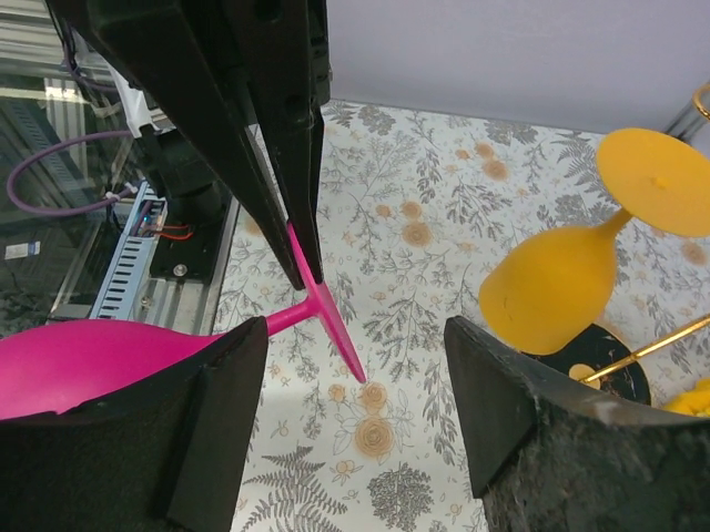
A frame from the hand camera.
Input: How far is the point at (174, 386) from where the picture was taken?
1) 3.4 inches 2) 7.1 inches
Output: 1) 3.4 inches
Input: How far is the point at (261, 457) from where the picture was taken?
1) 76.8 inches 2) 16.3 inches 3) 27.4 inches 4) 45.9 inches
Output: 2) 16.3 inches
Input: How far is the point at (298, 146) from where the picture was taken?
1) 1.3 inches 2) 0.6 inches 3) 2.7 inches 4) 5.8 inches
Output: 4) 5.8 inches
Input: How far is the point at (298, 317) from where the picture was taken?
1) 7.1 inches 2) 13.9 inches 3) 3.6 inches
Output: 1) 7.1 inches
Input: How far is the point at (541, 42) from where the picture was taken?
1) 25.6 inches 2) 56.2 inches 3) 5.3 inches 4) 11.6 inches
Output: 1) 25.6 inches
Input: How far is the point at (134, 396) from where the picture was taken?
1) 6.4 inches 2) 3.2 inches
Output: 2) 3.2 inches
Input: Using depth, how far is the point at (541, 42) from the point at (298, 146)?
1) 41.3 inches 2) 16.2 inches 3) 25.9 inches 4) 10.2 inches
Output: 3) 25.9 inches
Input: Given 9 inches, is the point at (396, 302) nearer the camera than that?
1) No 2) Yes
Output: 1) No
